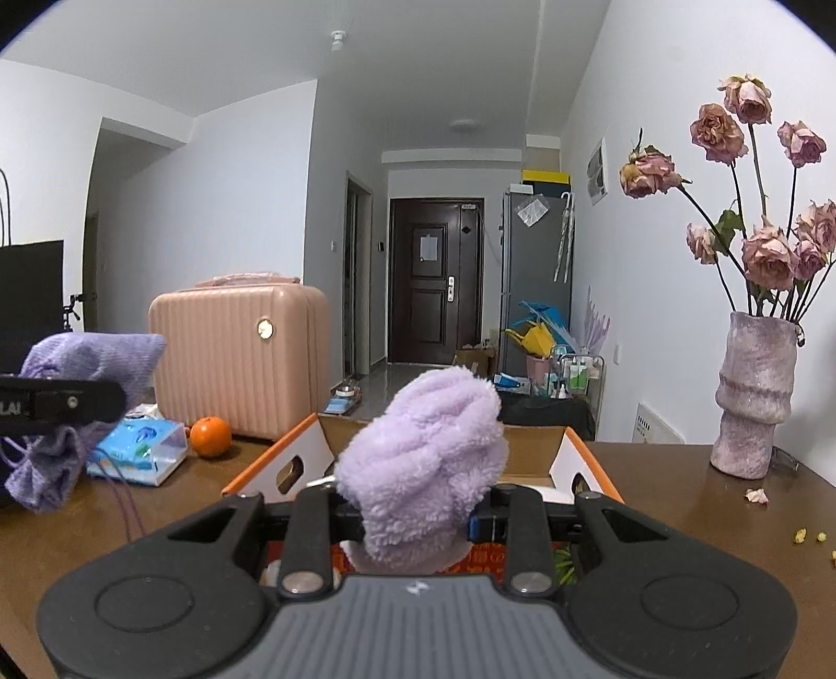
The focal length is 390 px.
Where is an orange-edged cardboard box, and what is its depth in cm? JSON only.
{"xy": [549, 460], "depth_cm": 47.0}
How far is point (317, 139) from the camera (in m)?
2.562
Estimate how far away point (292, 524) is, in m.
0.076
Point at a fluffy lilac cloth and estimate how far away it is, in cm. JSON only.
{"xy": [416, 472], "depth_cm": 9.5}
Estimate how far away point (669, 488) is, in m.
0.425
